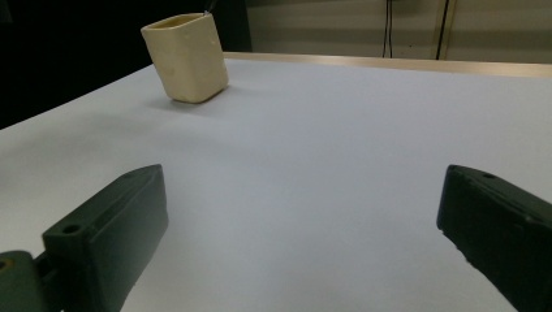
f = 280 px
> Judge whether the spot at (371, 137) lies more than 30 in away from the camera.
No.
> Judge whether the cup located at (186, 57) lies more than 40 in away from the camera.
No.
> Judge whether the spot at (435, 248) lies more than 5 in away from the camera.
Yes.
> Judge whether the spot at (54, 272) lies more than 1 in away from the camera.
Yes.
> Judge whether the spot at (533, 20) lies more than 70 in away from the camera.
No.
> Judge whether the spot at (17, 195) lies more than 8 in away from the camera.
Yes.
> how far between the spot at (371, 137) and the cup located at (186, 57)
10.1 in.
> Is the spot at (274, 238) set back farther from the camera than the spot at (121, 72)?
No.
